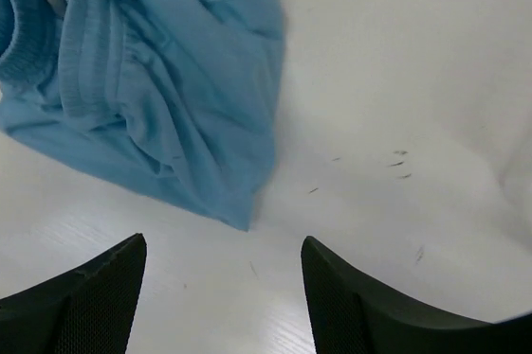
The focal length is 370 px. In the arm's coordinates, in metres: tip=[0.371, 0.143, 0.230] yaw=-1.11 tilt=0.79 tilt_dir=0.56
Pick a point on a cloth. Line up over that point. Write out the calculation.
Cloth: at (147, 90)
Going straight down, the gripper lands at: (253, 200)
Error right in the picture ≈ -0.079 m
Error up in the picture ≈ 0.090 m
Picture right, in the arm's axes = (cos(yaw), sin(yaw)) = (cos(-1.11), sin(-1.11)) = (0.445, -0.896)
Picture up, in the arm's axes = (-sin(yaw), cos(yaw)) = (0.896, 0.445)
Move = error right × picture right + error up × picture up = -0.079 × (0.445, -0.896) + 0.090 × (0.896, 0.445) = (0.045, 0.111) m
Target = tip + move = (0.371, 0.143) + (0.045, 0.111) = (0.416, 0.254) m
Distance to move = √(0.045² + 0.111²) = 0.120 m
Lined up already (within 0.02 m)? 0.120 ≥ 0.02, so no
